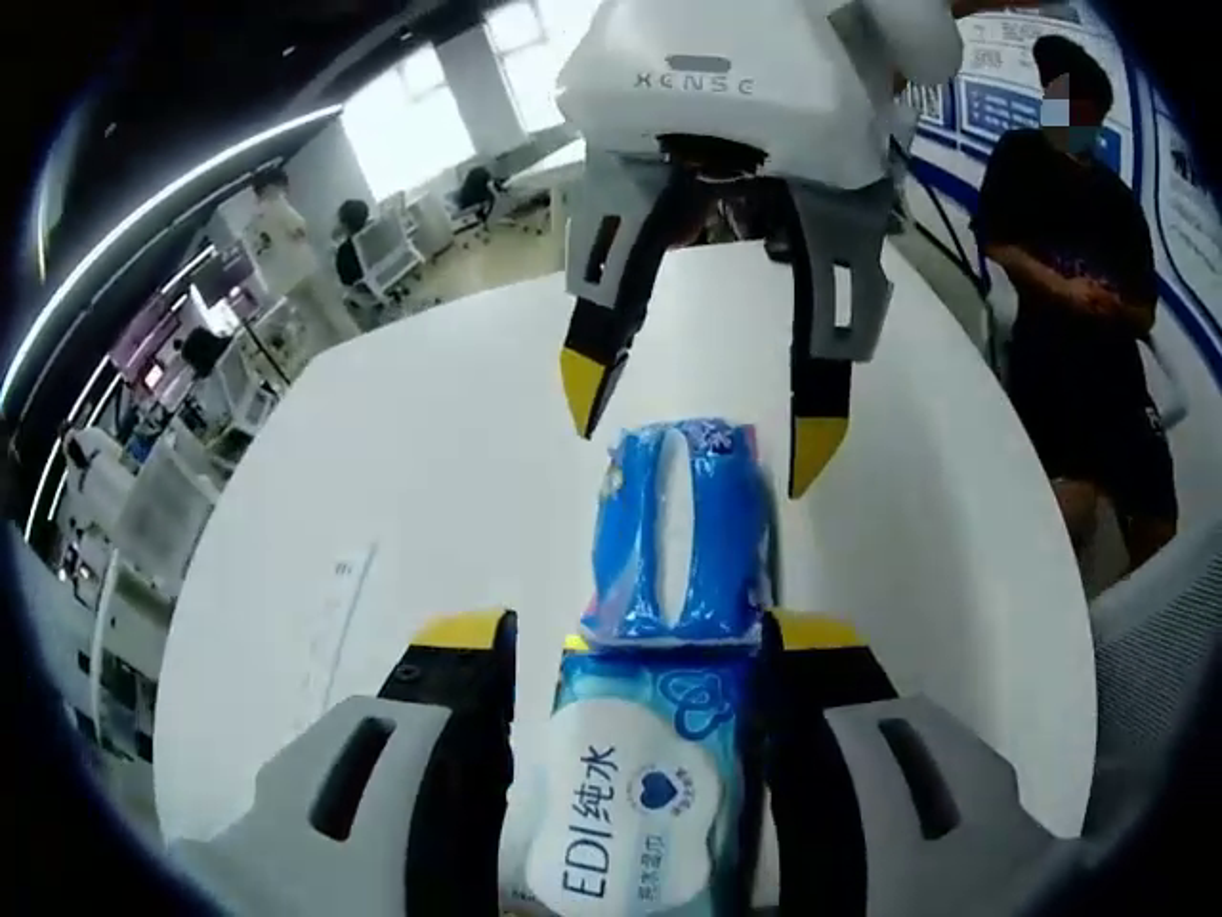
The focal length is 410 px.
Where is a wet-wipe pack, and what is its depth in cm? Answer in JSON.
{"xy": [680, 533], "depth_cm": 18.3}
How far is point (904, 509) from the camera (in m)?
0.215
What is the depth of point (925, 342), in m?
0.299
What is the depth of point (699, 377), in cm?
33.9
